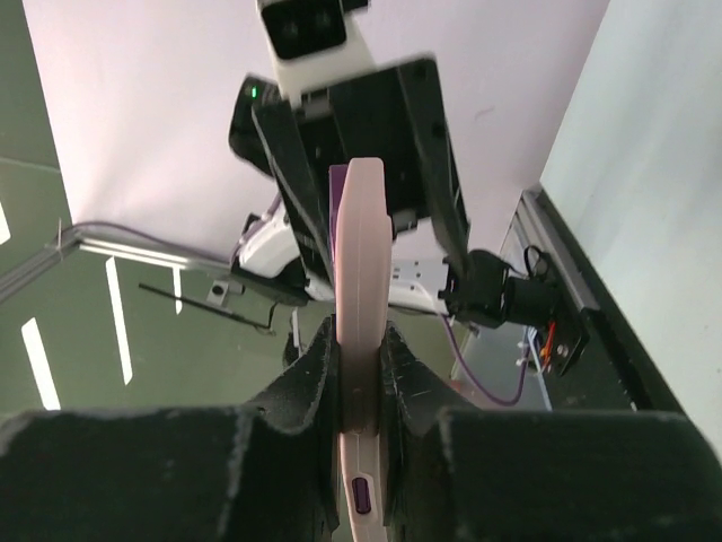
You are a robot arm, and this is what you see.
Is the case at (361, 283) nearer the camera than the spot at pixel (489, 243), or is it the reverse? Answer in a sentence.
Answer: The case at (361, 283) is nearer the lens.
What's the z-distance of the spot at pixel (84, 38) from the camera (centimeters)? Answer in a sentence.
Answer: The depth is 76.4cm.
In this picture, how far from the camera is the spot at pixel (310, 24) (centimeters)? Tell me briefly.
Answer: Roughly 23.6cm.
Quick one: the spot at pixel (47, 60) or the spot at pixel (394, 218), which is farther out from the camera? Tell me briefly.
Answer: Looks like the spot at pixel (47, 60).
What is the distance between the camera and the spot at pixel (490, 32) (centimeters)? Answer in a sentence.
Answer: The spot at pixel (490, 32) sits about 68.9cm away.
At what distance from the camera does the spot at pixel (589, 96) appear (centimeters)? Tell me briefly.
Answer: Looks like 62.1cm.
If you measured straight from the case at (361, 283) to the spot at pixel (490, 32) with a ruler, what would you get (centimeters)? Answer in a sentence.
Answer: I get 72.1cm.
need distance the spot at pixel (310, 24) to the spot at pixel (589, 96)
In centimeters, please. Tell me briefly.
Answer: Approximately 53.2cm.
